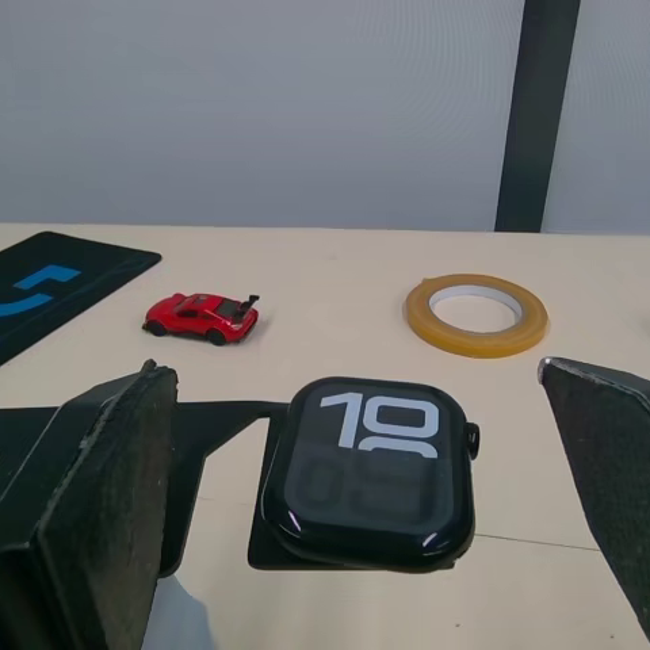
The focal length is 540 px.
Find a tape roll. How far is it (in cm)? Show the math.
Position in the image: (515, 339)
Opposite edges: (406, 315), (546, 315)
Size in the image = 546 - 406 = 140 px
Physical size ≈ 11.3 cm
Distance = focal length * physical size / size in the image = 540 * 11.3 / 140 = 43.6 cm
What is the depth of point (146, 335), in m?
0.479
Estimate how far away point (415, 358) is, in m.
0.427
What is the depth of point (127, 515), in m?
0.073
